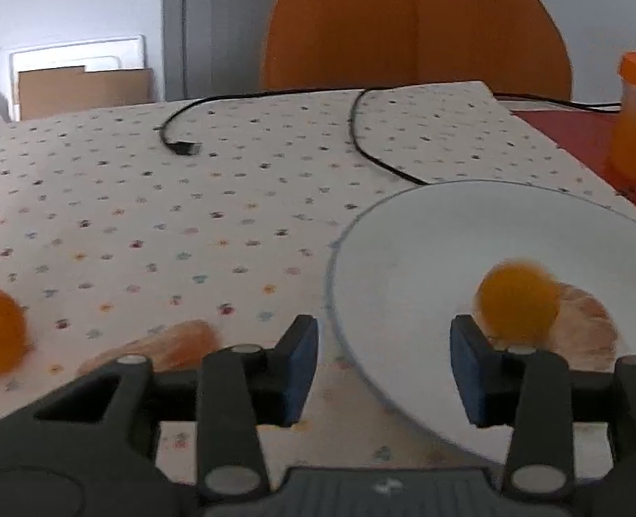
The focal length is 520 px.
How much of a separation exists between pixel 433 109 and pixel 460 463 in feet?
1.26

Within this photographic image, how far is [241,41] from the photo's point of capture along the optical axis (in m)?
1.57

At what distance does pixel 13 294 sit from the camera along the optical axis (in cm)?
26.2

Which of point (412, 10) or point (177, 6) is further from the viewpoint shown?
point (177, 6)

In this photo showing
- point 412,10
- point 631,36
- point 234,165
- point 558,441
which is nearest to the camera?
point 558,441

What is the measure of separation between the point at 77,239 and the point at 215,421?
0.26m

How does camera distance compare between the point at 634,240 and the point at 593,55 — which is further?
the point at 593,55

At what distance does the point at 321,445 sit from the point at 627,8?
104.2 centimetres

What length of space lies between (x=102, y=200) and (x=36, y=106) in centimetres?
139.4

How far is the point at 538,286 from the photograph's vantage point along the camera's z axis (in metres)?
0.22

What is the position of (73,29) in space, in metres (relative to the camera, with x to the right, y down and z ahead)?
(-0.789, -0.681, 1.399)

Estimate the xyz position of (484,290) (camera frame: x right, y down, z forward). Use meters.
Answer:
(0.075, 0.015, 0.231)

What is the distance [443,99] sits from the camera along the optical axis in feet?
1.69

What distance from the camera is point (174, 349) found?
21.5 centimetres

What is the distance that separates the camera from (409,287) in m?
0.26

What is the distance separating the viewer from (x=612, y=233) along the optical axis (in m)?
0.28

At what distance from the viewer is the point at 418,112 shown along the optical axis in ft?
1.56

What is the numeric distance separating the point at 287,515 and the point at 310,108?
0.46m

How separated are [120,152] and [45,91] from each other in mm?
1310

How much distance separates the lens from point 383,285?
0.25 m

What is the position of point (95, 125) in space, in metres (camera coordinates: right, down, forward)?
(-0.208, -0.115, 0.440)

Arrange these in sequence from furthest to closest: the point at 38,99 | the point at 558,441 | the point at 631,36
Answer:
the point at 38,99, the point at 631,36, the point at 558,441
